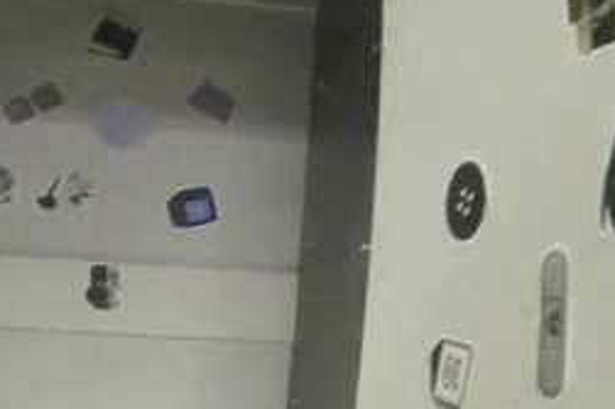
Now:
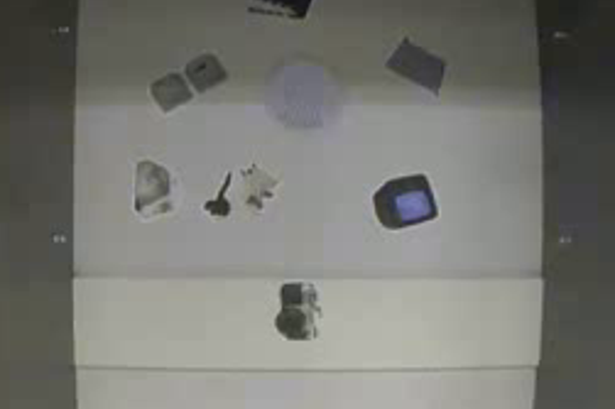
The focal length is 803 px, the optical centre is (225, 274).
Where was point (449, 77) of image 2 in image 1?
[236, 113]
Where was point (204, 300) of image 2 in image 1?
[31, 274]
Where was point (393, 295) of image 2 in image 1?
[178, 279]
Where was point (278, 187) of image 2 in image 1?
[94, 189]
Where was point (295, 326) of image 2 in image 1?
[100, 299]
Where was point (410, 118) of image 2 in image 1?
[202, 143]
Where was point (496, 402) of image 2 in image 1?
[256, 371]
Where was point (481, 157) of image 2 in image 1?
[255, 177]
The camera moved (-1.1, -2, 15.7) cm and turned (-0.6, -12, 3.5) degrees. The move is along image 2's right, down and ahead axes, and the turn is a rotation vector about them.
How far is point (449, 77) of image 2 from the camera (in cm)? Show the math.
Match in image 1: (236, 113)
Lens distortion: too large to triangulate
Estimated depth: about 56.1 cm
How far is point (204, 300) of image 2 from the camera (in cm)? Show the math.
Match in image 1: (31, 274)
Lens distortion: small
Corrected for the turn = (31, 274) rotated by (0.6, 12, -3.5) degrees = (203, 272)
Disparity in y = 272 - 300 = -28 px
Pixels from centre = 272 - 274 = -2 px
Depth = (focal length * move down - pixels from centre * move ahead) / disparity = (803 * (-2) - (-2) * 15.7) / (-28) = (-1606 - (-31.4)) / (-28) = -1574.6 / (-28) = 56.2 cm
